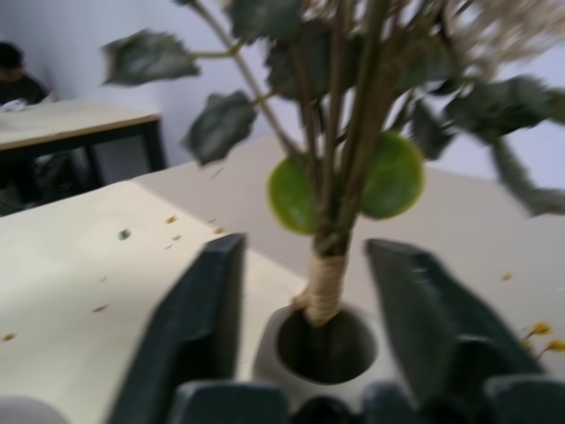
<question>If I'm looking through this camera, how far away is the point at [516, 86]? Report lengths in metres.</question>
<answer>0.109 metres</answer>
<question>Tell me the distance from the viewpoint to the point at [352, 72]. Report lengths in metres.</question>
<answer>0.097 metres</answer>
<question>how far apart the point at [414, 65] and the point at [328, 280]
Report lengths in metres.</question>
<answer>0.072 metres</answer>
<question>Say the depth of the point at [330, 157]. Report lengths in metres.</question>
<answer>0.103 metres</answer>
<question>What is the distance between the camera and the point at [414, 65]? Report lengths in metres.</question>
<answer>0.098 metres</answer>
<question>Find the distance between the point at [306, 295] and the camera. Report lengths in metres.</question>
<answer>0.132 metres</answer>
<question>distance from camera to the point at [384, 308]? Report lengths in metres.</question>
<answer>0.103 metres</answer>
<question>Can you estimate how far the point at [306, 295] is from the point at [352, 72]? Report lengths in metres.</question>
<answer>0.080 metres</answer>
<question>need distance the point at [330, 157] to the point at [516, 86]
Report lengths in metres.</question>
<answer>0.065 metres</answer>
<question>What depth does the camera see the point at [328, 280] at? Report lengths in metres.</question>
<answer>0.119 metres</answer>
